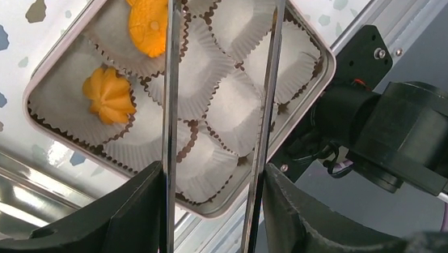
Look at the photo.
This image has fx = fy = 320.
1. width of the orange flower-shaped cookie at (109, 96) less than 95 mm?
yes
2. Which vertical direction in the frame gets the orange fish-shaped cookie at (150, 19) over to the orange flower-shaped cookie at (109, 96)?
down
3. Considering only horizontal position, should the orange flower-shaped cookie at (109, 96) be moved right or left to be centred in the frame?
right
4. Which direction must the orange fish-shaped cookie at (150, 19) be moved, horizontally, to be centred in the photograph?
right
